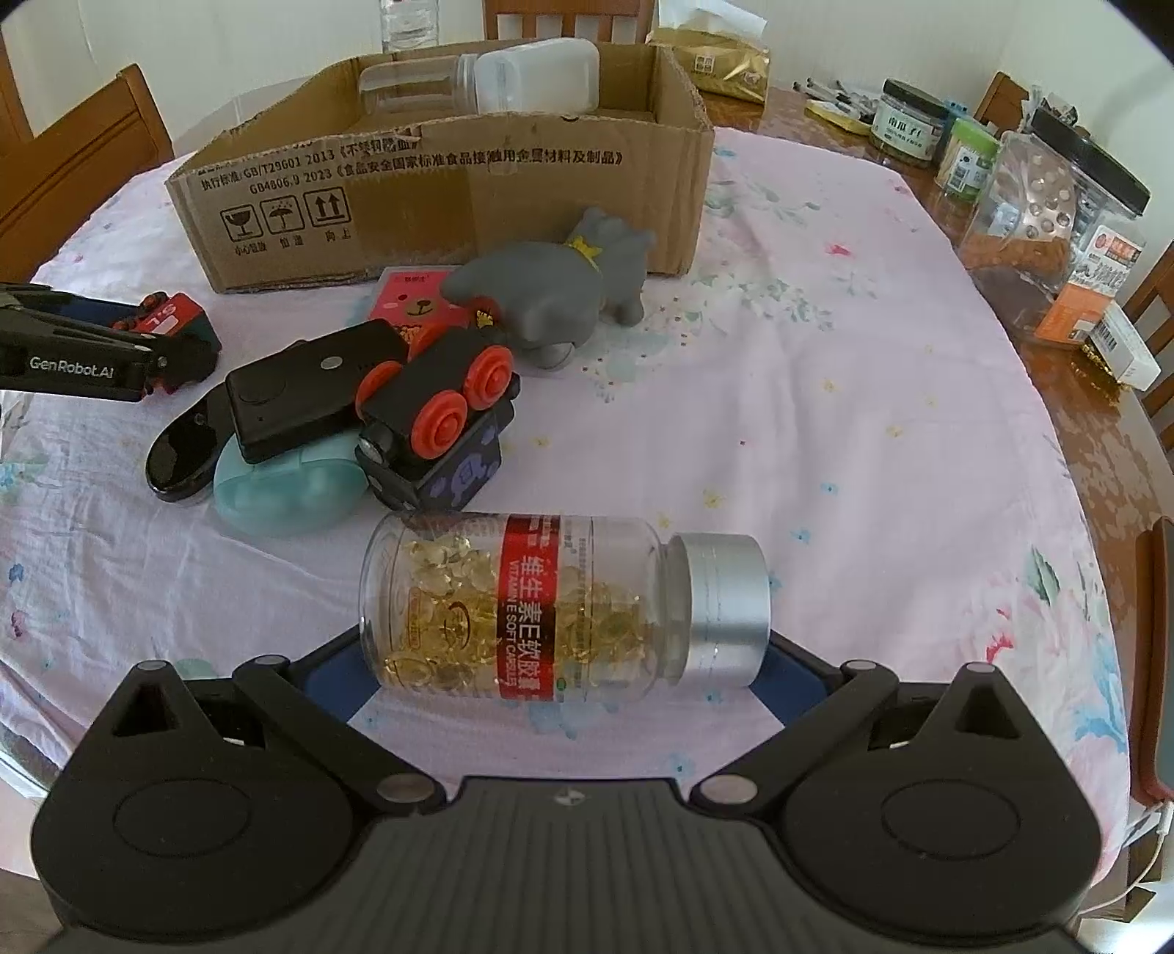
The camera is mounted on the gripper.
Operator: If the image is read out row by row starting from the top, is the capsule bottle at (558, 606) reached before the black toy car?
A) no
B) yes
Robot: A) no
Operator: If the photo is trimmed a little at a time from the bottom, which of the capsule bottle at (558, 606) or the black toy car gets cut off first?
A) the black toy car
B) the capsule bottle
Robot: B) the capsule bottle
